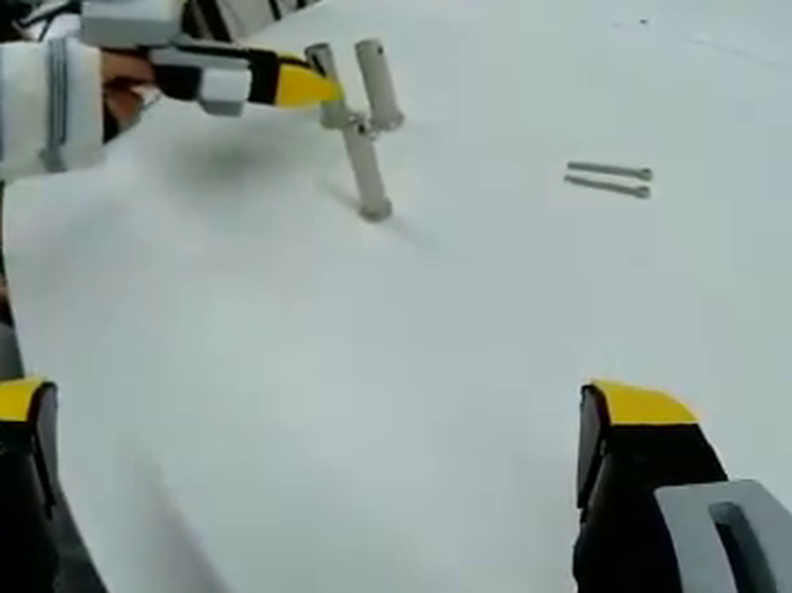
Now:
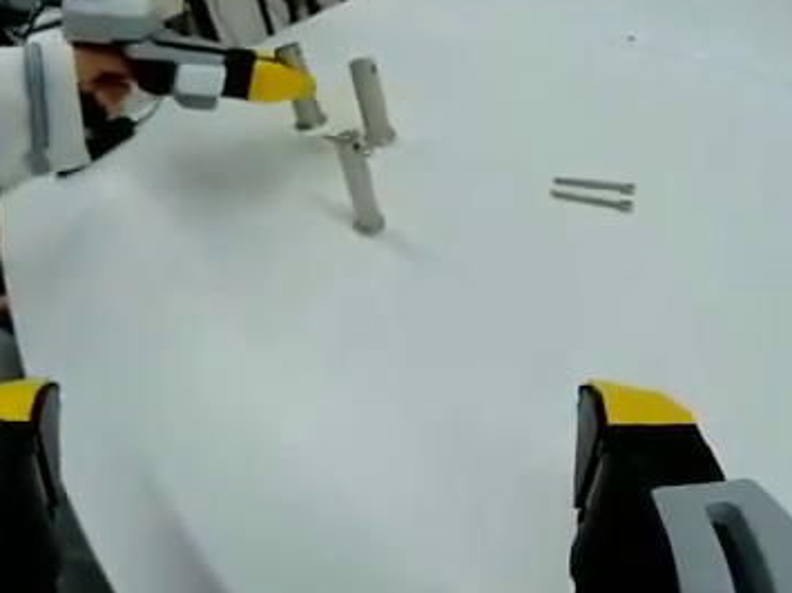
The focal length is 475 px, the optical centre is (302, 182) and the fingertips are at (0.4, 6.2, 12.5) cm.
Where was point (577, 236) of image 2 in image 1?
[588, 222]
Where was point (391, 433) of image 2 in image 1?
[394, 426]
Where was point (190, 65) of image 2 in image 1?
[215, 70]
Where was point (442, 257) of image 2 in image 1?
[451, 244]
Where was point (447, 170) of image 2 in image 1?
[456, 154]
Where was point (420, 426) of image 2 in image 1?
[423, 419]
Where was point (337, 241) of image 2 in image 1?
[345, 228]
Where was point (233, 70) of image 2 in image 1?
[258, 75]
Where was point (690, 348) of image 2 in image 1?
[702, 339]
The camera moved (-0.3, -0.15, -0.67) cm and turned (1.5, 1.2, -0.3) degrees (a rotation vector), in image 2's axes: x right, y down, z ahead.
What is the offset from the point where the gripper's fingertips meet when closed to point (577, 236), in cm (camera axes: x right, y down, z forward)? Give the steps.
In image 1: (588, 222)
Lens distortion: too large to triangulate
Depth by eye ≈ 22.6 cm
Right of the camera ≈ 14.9 cm
Down from the camera ≈ 2.9 cm
From the fingertips = (right, down, depth) − fingertips = (14.9, 2.9, 22.6) − (0.4, 6.2, 12.5) = (14.5, -3.3, 10.1) cm
If I closed now, would that point be between the fingertips? no
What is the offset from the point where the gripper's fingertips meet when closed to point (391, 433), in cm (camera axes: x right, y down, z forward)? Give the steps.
In image 1: (394, 426)
Lens distortion: too large to triangulate
Depth by eye ≈ 17.3 cm
Right of the camera ≈ 3.6 cm
Down from the camera ≈ 10.3 cm
From the fingertips = (right, down, depth) − fingertips = (3.6, 10.3, 17.3) − (0.4, 6.2, 12.5) = (3.2, 4.1, 4.8) cm
If I closed now, would that point be between the fingertips? no
